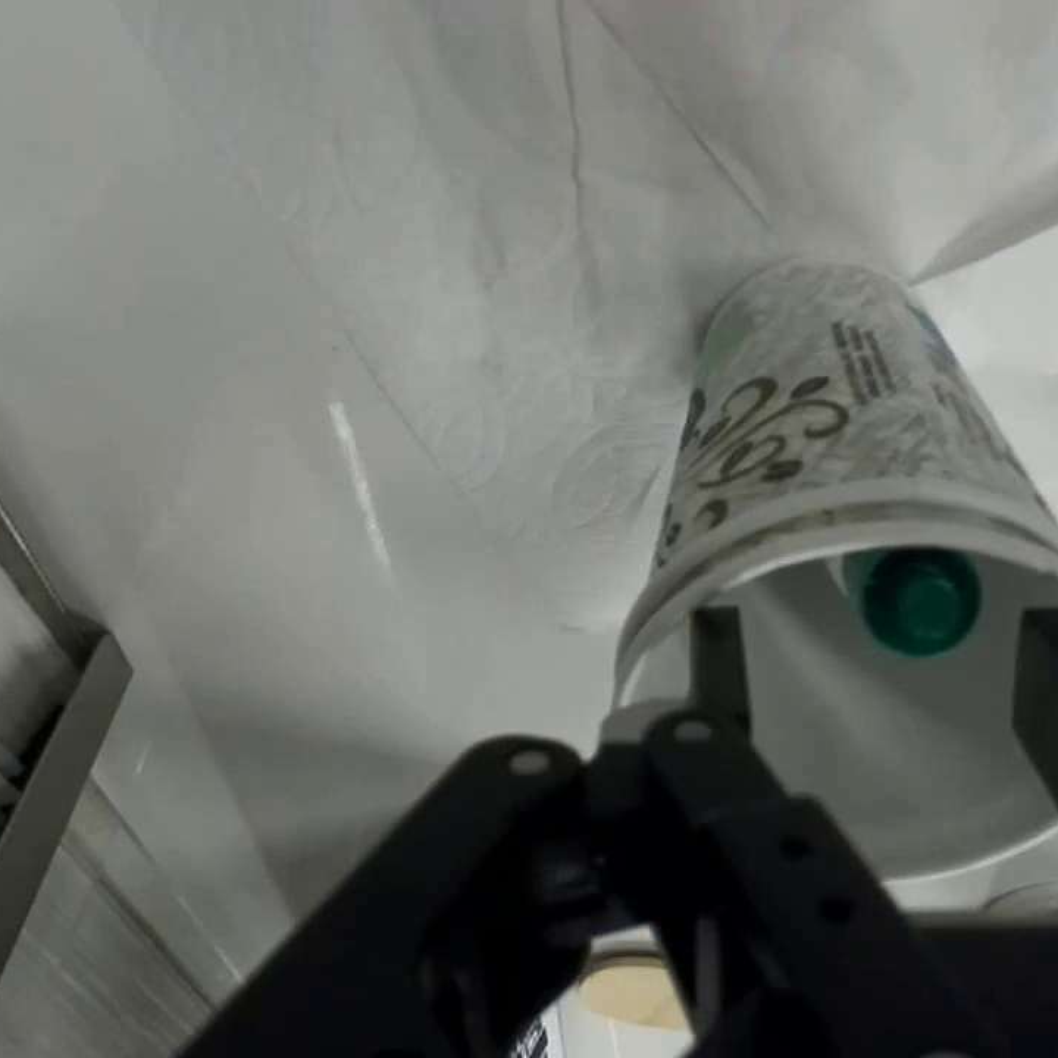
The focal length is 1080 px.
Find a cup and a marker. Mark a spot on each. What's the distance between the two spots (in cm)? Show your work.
Cup: at (832, 432), depth ~ 17.9 cm
Marker: at (919, 601), depth ~ 17.8 cm
Offset across the image ~ 3.1 cm
Depth offset = 17.9 - 17.8 = 0.1 cm
Distance = sqrt(offset across the image**2 + depth offset**2) = sqrt(3.1**2 + 0.1**2) = 3.1 cm
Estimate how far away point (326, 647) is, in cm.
34.0
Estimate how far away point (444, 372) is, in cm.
27.1
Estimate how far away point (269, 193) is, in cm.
23.7
